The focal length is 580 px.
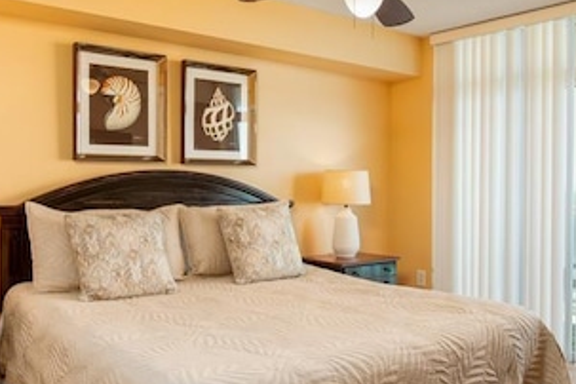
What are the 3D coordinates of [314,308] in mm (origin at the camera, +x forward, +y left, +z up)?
(2795, -126, -558)

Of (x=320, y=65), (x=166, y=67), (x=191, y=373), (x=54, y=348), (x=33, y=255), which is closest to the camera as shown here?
(x=191, y=373)

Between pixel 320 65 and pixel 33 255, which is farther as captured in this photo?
pixel 320 65

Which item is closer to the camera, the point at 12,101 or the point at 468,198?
the point at 12,101

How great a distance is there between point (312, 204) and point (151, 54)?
6.00 ft

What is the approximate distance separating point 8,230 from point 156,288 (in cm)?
99

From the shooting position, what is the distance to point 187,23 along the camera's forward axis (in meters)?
3.67

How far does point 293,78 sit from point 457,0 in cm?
138

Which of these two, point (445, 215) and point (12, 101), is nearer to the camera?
point (12, 101)

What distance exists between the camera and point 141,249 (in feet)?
10.1

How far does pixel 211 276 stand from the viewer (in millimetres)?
3662

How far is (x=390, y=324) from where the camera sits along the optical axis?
8.30 feet

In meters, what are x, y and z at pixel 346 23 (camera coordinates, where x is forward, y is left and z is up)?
(4.56, -0.47, 1.35)

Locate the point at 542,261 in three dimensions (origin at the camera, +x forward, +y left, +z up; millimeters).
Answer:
(4326, -1880, -507)

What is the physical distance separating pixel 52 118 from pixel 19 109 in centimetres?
19

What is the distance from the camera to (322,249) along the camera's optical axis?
4900mm

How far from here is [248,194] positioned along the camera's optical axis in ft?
13.9

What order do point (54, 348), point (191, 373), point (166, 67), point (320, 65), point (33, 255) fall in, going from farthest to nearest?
point (320, 65) → point (166, 67) → point (33, 255) → point (54, 348) → point (191, 373)

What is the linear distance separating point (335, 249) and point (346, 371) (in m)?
2.54

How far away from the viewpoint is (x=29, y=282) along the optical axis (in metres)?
3.32

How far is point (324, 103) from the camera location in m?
4.88

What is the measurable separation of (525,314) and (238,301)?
1.39m

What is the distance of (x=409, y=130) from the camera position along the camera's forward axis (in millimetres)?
5264
